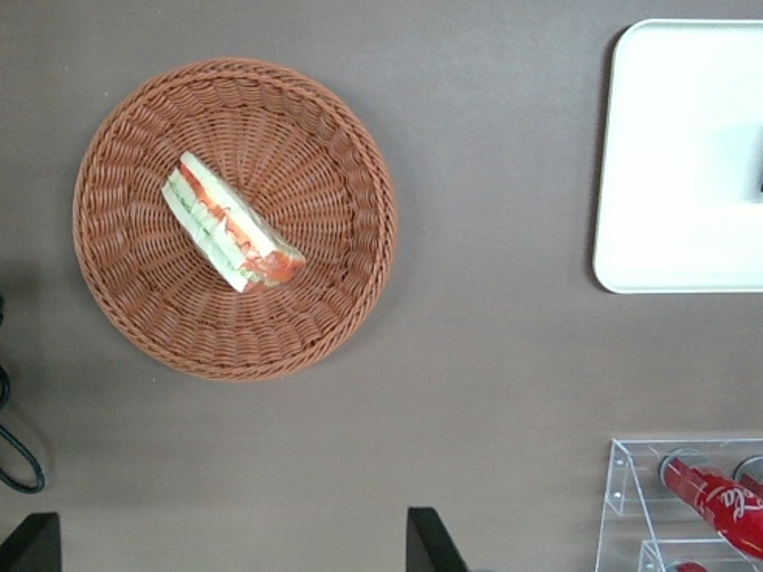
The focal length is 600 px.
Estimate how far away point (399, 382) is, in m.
0.640
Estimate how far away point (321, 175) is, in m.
0.583
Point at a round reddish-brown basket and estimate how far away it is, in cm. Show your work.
Pixel: (129, 286)
Opposite edges: (73, 220), (397, 220)
Span in the image = 397 - 73 = 324 px
True span: about 29.5 cm
Depth = focal length * true span / span in the image = 600 * 29.5 / 324 = 54.6 cm
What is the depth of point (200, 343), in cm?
58.6
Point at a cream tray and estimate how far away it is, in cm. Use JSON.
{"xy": [689, 160], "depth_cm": 60.2}
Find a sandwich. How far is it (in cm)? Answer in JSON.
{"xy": [228, 223], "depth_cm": 51.7}
